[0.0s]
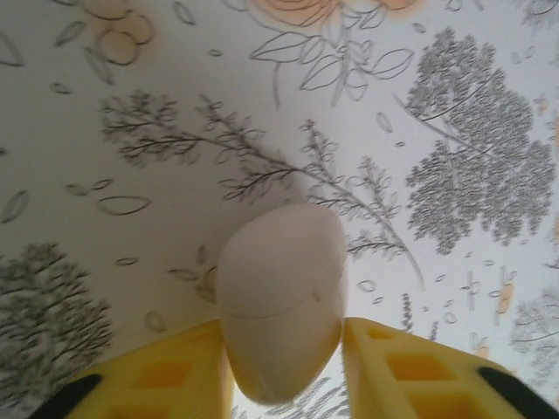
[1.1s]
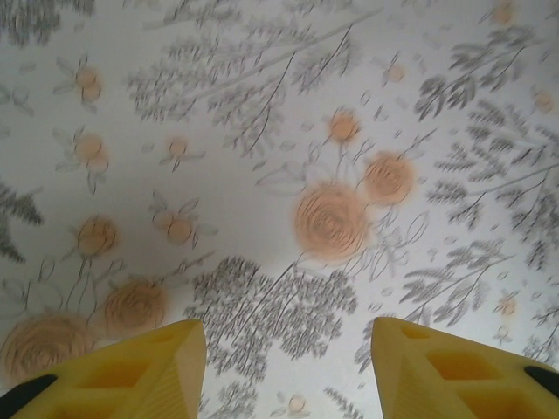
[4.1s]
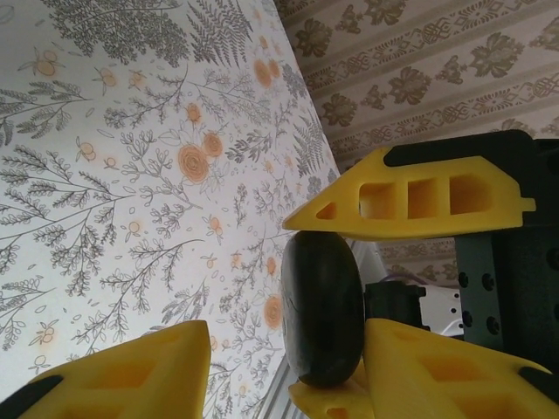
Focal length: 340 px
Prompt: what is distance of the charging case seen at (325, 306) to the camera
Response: Approximately 89 mm.

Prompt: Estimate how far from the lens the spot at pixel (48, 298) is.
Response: Approximately 216 mm.

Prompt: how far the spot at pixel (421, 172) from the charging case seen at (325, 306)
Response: Approximately 45 mm.

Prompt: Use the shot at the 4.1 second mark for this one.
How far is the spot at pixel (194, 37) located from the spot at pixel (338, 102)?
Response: Approximately 358 mm.

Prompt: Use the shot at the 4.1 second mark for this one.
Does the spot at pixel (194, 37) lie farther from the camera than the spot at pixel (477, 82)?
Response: No.

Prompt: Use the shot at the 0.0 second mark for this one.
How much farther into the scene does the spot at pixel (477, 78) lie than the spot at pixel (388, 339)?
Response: Approximately 72 mm.

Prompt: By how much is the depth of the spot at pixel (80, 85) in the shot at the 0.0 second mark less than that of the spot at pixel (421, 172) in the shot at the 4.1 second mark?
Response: 20 mm.

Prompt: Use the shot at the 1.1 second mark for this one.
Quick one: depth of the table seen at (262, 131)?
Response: Approximately 183 mm.

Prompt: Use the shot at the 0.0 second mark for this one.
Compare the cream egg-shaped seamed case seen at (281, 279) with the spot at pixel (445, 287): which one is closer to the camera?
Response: The cream egg-shaped seamed case seen at (281, 279).

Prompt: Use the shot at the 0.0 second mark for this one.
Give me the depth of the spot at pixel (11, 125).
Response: Approximately 69 mm.

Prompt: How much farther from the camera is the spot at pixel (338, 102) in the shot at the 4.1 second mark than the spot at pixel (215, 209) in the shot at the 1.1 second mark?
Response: 495 mm.

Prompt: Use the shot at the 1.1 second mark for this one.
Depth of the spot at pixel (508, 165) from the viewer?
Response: Approximately 202 mm.

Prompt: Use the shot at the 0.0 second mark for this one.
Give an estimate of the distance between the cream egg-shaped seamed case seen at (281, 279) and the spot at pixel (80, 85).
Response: Approximately 61 mm.

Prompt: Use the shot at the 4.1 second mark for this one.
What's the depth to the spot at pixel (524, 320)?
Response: Approximately 113 mm.

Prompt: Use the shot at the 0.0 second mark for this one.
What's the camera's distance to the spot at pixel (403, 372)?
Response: Approximately 66 mm.

